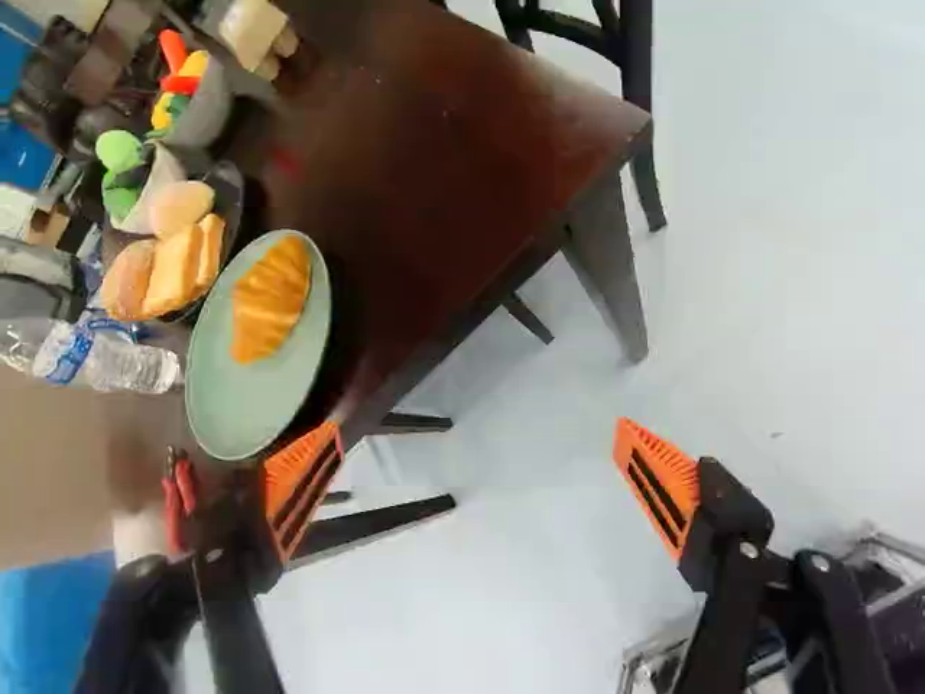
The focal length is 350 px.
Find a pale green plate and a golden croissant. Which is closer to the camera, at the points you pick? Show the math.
Pale green plate: at (240, 392), depth ≈ 37.2 cm
Golden croissant: at (269, 301), depth ≈ 32.6 cm
Comparison: 32.6 < 37.2
Closer: golden croissant
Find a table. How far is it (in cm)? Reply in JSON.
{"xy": [432, 158], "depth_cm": 31.6}
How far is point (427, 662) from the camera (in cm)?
87.5
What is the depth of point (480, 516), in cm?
90.3
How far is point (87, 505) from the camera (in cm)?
65.2
